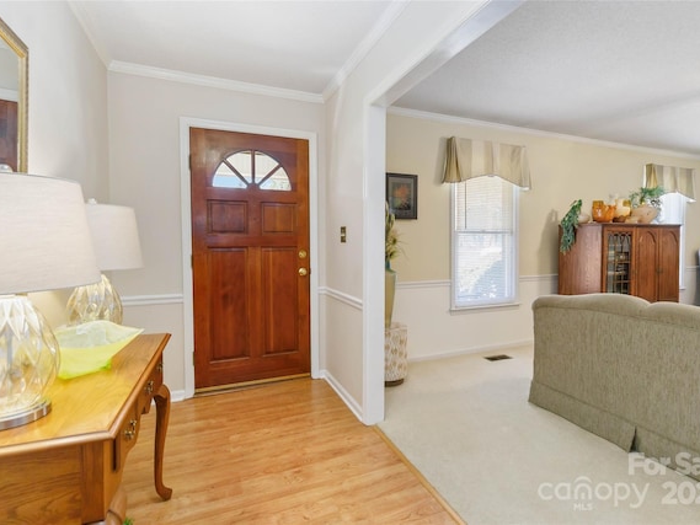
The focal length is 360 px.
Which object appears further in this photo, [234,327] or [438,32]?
[234,327]

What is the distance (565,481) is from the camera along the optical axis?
179 cm

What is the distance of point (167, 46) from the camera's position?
2.43 metres

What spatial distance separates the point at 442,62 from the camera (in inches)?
70.1

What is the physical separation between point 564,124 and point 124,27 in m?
3.98

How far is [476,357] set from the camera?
375 centimetres

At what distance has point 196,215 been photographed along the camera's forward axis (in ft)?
9.45

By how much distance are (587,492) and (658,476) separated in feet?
1.45

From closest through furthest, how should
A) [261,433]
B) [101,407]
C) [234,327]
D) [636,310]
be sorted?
1. [101,407]
2. [636,310]
3. [261,433]
4. [234,327]

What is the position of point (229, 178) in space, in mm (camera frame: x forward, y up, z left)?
(2972, 678, 972)

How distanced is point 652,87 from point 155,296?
433 cm

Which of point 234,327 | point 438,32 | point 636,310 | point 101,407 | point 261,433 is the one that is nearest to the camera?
point 101,407

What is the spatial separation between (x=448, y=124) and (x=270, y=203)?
2003 mm

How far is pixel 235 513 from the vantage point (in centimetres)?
166

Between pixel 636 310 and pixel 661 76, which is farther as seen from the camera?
pixel 661 76

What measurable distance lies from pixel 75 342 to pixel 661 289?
5.33 meters

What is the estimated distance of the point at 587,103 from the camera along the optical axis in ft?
10.6

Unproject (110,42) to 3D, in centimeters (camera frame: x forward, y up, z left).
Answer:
(238, 142, 154)

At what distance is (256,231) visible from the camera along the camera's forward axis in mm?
3035

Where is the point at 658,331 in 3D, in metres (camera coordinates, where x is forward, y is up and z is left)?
(1.87, -0.37, -1.64)

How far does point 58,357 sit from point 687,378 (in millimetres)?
2596

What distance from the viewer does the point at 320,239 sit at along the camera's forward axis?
323 cm
